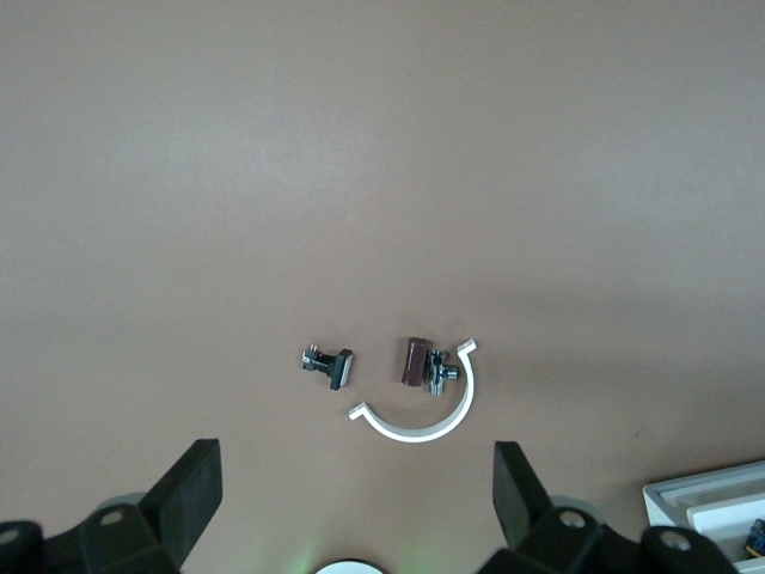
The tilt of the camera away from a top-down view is 9 degrees.
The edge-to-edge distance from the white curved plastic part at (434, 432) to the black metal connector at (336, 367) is 3.6 centimetres.
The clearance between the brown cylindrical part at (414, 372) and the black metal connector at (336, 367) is 7.0 centimetres.
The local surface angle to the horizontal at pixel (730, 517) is 6 degrees.
